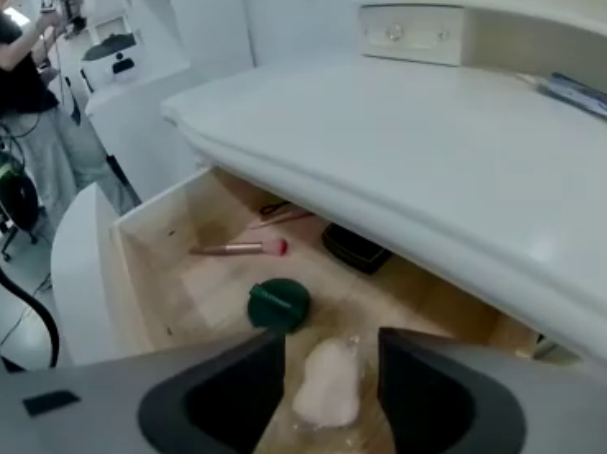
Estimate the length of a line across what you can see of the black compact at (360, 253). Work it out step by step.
Physical size ≈ 6.7 cm
Opposite edges: (321, 234), (383, 265)
Apparent size = √((383 - 321)² + (265 - 234)²) = 69 px
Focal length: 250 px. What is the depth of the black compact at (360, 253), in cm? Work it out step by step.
Depth = focal length × physical size / apparent size = 250 × 6.7 / 69 = 24.3 cm
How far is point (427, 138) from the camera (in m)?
0.14
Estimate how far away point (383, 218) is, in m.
0.10
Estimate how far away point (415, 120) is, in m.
0.16
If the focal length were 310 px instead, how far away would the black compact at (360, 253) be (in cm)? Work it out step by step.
Depth = focal length × physical size / apparent size = 310 × 6.7 / 69 = 30.1 cm
